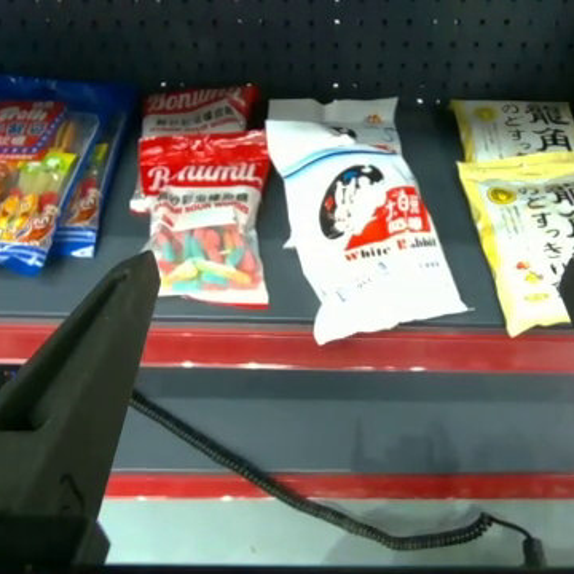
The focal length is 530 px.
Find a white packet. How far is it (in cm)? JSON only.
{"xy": [365, 239], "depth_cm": 44.5}
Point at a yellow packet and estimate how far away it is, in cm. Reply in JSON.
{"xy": [542, 224], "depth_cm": 47.7}
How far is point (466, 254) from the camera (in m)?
0.485
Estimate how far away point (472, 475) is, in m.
0.749
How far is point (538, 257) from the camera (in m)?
0.465
